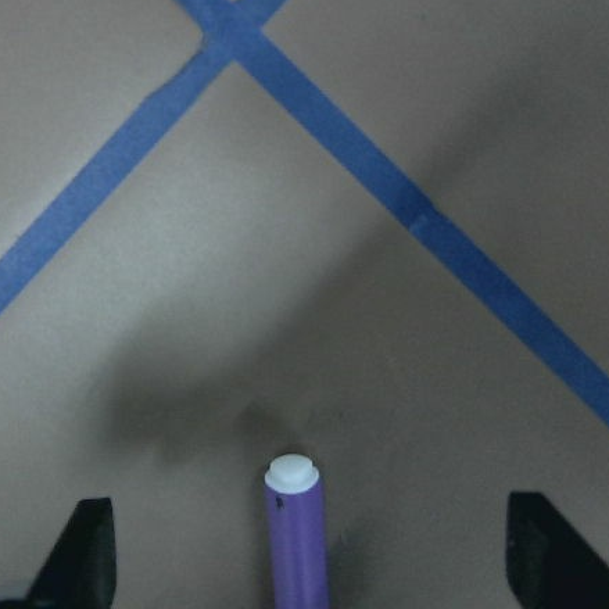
**Question:** how far do the fingers have to go forward to get to the purple pen @ 296,532
**Answer:** 1.5cm

**Question:** vertical offset of the purple pen @ 296,532 from the tool axis in the gripper frame?
**Answer:** 1.4cm down

